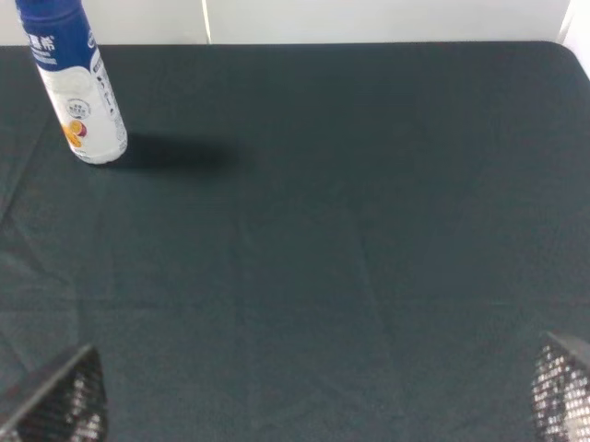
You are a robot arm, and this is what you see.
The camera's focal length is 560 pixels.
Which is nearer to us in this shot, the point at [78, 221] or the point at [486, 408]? The point at [486, 408].
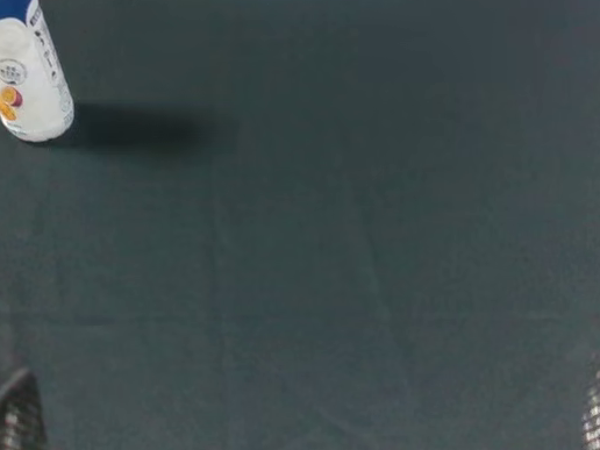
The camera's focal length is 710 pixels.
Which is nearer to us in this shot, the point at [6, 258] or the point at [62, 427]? The point at [62, 427].
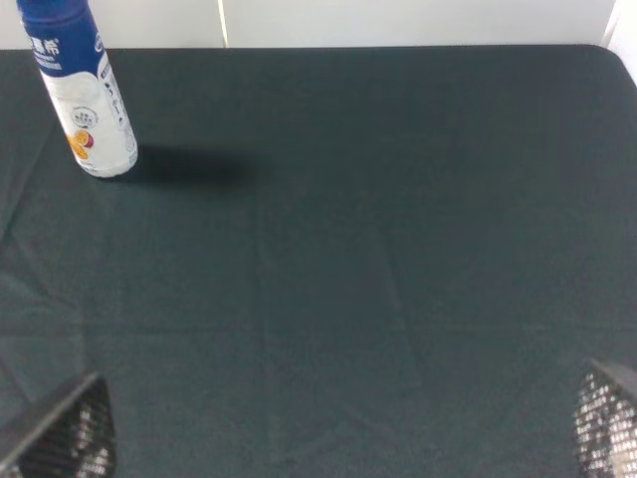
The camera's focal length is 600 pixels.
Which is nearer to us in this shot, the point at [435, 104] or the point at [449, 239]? The point at [449, 239].
